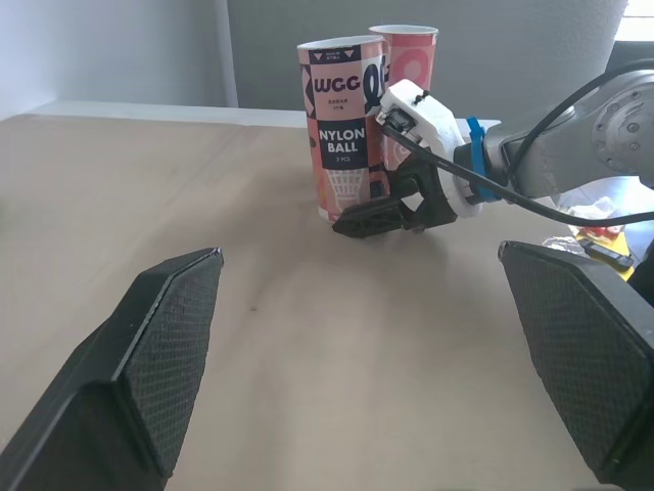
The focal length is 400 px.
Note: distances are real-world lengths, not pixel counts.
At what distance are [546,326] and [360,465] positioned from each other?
148 mm

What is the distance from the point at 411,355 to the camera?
25.3 cm

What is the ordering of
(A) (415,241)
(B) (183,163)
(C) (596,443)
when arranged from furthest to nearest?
(B) (183,163)
(A) (415,241)
(C) (596,443)

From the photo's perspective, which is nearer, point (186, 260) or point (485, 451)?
point (186, 260)

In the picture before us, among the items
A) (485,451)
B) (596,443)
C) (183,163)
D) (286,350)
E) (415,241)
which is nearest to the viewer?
(596,443)

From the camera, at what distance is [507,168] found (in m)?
0.292

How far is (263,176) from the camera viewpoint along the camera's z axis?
48.3cm

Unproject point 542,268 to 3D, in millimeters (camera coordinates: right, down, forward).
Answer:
(44, 5, 84)

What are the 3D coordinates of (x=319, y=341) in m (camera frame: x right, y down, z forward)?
(-0.007, 0.063, 0.262)

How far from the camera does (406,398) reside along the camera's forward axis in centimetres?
22.7

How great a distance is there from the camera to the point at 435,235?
375 millimetres

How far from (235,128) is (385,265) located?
0.415 m

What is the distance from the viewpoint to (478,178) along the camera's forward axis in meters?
0.284

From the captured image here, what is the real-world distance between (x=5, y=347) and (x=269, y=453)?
19.0 cm

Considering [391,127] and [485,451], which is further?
[391,127]

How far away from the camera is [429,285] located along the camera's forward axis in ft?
1.029

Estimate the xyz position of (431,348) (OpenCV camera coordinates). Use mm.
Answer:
(65, 67, 258)

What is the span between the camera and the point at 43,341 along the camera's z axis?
25.9cm

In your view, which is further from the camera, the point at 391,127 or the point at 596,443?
the point at 391,127

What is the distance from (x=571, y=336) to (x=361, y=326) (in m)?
0.207

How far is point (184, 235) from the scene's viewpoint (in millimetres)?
369

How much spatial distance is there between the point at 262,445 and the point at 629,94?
29.1 cm
